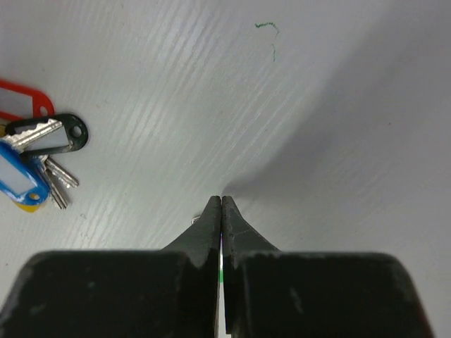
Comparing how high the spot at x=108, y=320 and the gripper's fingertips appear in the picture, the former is lower.
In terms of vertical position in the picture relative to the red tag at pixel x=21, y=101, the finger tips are further down.
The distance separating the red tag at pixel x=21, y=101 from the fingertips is 5 inches.
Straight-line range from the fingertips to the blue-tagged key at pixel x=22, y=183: 5 inches.
